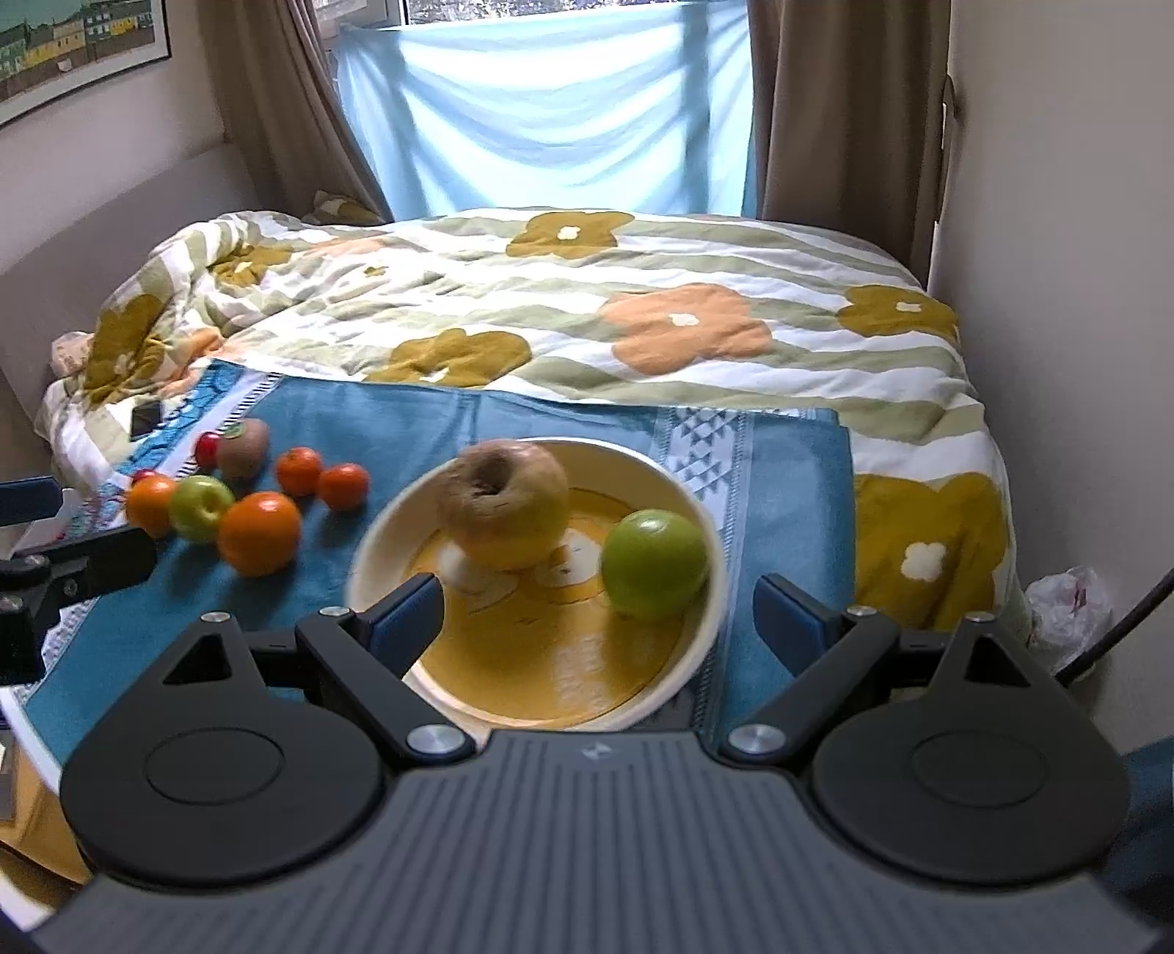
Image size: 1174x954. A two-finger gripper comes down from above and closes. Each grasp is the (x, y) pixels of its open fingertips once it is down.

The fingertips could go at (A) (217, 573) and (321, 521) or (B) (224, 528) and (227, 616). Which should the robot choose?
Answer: A

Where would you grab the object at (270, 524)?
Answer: [[220, 575], [318, 520]]

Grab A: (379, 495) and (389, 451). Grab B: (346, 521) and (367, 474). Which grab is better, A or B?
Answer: B

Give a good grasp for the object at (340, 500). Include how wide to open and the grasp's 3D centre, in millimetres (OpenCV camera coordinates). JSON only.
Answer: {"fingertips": [[310, 502], [388, 490]], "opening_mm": 64, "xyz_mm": [-174, 33, 361]}

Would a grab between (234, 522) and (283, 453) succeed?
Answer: No

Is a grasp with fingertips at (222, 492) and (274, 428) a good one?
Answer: Yes

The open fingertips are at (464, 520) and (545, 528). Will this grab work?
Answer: No

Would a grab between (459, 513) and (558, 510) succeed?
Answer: No

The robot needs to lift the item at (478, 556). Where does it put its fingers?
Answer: [[432, 515], [586, 501]]

